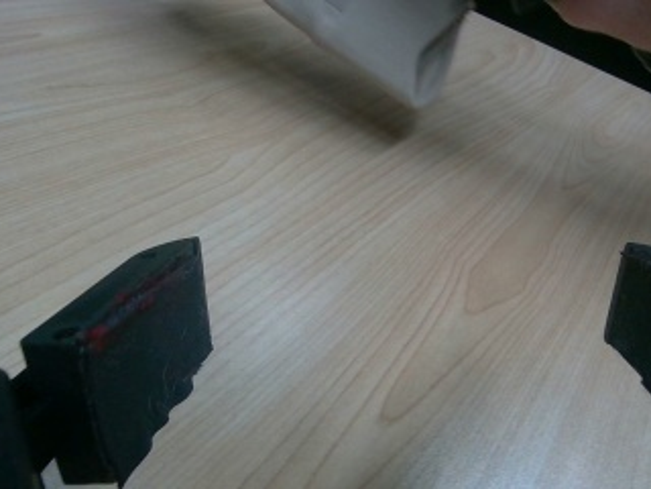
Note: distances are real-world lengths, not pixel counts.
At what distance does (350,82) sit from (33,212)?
19.7 centimetres

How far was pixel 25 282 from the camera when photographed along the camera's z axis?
154mm

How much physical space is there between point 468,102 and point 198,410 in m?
0.264

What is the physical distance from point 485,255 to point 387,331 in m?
0.067

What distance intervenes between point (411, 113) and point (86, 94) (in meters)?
0.182

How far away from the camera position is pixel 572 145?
0.285 m

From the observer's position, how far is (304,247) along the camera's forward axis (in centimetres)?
18.3

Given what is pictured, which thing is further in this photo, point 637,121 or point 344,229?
point 637,121

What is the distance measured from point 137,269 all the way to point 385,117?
0.219m

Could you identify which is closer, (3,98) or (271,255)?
(271,255)

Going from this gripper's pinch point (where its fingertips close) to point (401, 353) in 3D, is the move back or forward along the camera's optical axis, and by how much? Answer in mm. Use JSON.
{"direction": "forward", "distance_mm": 42}

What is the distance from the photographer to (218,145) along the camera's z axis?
0.223 m

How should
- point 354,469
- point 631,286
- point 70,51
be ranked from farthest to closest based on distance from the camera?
point 70,51 > point 354,469 > point 631,286

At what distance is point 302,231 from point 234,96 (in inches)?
4.38

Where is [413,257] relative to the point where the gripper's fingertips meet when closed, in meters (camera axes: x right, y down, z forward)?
(0.018, -0.002, 0.076)

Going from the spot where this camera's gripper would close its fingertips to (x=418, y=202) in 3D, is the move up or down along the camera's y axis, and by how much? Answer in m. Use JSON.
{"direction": "up", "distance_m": 0.028}

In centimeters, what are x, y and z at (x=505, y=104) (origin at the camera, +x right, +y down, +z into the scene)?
(13.1, -10.2, 31.1)

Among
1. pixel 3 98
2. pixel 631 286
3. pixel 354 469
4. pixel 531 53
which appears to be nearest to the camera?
pixel 631 286

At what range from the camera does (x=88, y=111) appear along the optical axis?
226 millimetres

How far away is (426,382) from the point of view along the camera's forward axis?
14.8cm

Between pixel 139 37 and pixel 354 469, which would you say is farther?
pixel 139 37

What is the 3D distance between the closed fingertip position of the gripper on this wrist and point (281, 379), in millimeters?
57

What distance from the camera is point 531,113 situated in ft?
1.014

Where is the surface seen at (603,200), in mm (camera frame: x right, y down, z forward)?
(162, -26, 243)

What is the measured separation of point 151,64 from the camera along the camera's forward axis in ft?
0.880

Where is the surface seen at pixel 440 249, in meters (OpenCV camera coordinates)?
(0.052, 0.002, 0.195)

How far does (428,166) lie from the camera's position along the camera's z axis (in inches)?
9.41
